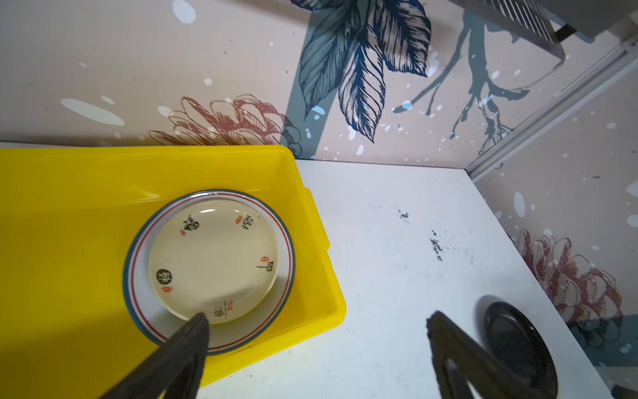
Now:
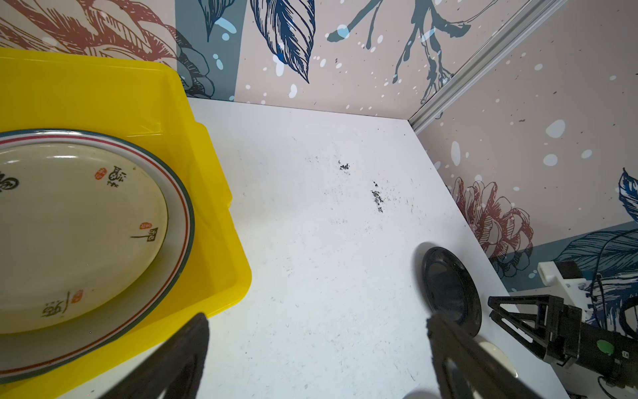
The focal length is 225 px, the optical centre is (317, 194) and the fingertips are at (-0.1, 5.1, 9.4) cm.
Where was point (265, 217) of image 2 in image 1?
[339, 258]
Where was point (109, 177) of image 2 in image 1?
[243, 222]
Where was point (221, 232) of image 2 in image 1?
[324, 270]
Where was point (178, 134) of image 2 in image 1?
[288, 193]
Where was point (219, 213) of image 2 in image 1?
[322, 256]
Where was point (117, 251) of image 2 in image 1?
[248, 276]
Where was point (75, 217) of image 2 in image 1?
[225, 249]
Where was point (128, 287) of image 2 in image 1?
[256, 304]
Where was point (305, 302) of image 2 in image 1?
[373, 337]
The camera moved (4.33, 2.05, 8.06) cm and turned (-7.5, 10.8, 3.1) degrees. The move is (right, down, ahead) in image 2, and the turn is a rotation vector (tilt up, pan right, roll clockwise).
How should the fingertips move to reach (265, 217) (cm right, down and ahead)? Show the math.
Match in image 1: (339, 258)
Lens distortion: small
Without the rotation = (339, 258) rotated by (7.5, -10.8, -3.1) degrees = (299, 227)
Shift in x = 299 − 265 = 34 px
Pixels from centre = 299 − 317 = -18 px
Depth = (focal length × move right − pixels from centre × move ahead) / shift = (225 × 4.33 − (-18) × 8.06) / 34 = (974.25 − (-145.08)) / 34 = 1119.33 / 34 = 32.9 cm
Right of the camera ≈ -7.7 cm
Down from the camera ≈ 3.2 cm
Offset = (right, down, depth) − fingertips = (-7.7, 3.2, 32.9) − (-0.1, 5.1, 9.4) = (-7.6, -1.9, 23.5) cm
Between the fingers? no
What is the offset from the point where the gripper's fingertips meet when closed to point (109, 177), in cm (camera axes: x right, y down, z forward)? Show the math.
Match in image 1: (243, 222)
Lens distortion: small
Without the rotation = (243, 222) rotated by (7.5, -10.8, -3.1) degrees = (194, 199)
Shift in x = 194 − 109 = 85 px
Pixels from centre = 194 − 317 = -123 px
Depth = (focal length × move right − pixels from centre × move ahead) / shift = (225 × 4.33 − (-123) × 8.06) / 85 = (974.25 − (-991.38)) / 85 = 1965.63 / 85 = 23.1 cm
Right of the camera ≈ -21.4 cm
Down from the camera ≈ -1.6 cm
Offset = (right, down, depth) − fingertips = (-21.4, -1.6, 23.1) − (-0.1, 5.1, 9.4) = (-21.3, -6.7, 13.7) cm
Between the fingers? no
